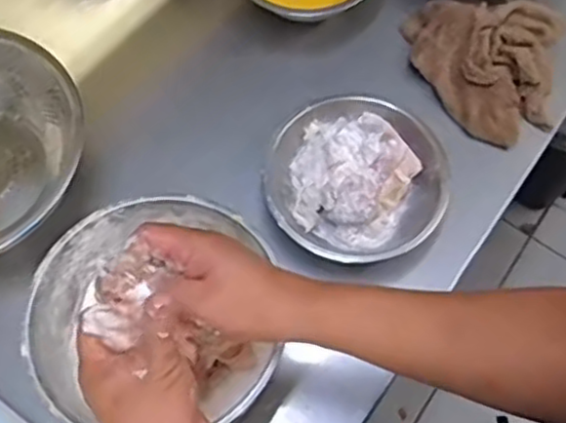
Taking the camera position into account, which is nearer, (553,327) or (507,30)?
(553,327)

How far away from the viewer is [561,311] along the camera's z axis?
0.444m

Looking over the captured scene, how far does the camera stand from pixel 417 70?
0.775 m

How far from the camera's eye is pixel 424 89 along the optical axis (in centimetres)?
77.4

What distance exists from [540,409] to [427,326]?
8.6cm

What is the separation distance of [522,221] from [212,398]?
1.218 m

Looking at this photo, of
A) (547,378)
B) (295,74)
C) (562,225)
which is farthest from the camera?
(562,225)

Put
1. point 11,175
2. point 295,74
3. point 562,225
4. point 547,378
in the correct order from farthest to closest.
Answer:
1. point 562,225
2. point 295,74
3. point 11,175
4. point 547,378

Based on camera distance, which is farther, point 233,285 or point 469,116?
point 469,116

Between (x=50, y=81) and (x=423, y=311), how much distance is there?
0.418 metres

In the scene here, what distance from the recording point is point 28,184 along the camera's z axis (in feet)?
2.333

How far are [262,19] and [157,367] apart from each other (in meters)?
0.478

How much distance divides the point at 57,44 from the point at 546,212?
123.6cm

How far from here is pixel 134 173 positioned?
761 millimetres

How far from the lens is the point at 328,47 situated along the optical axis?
0.804m

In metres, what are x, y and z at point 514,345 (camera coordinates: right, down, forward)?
(0.146, 0.085, 0.445)

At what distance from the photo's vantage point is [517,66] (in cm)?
74.9

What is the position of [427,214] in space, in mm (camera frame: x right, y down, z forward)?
(138, 3, 672)

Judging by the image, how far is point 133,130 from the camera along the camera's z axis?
759 millimetres

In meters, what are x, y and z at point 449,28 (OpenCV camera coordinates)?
(0.182, -0.200, 0.763)

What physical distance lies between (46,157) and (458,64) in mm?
434

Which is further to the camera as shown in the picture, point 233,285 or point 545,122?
point 545,122

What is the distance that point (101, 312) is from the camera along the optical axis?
0.468m
